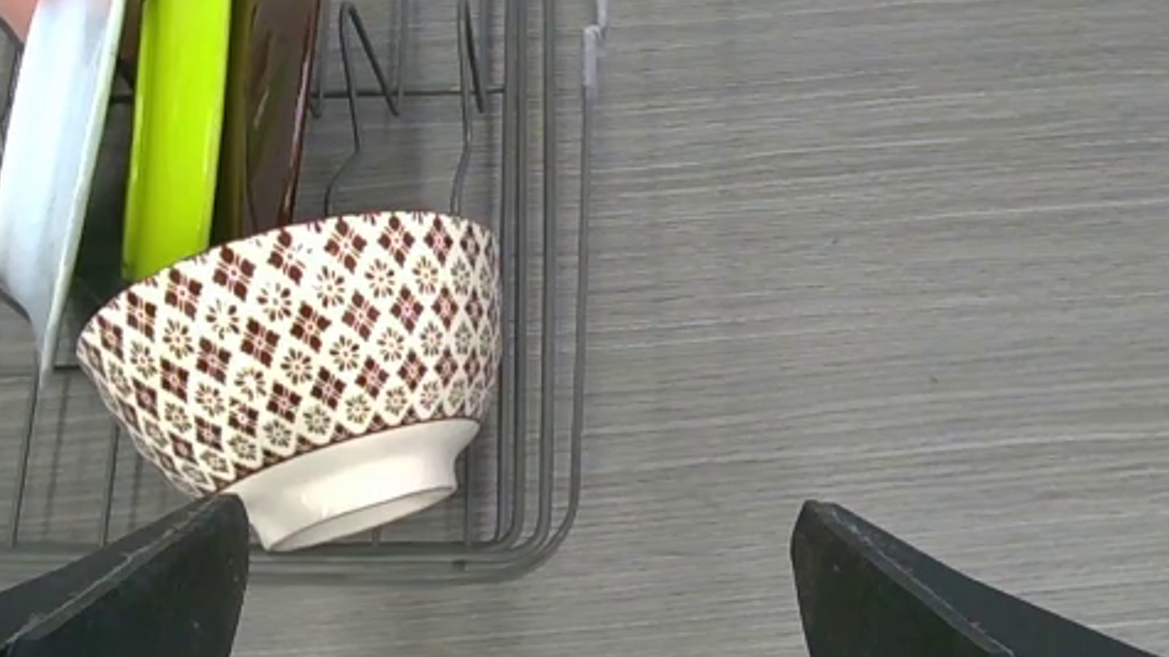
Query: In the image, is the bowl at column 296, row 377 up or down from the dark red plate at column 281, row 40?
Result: down
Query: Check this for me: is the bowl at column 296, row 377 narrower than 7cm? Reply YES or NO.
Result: NO
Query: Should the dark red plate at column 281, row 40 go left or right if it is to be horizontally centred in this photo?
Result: right
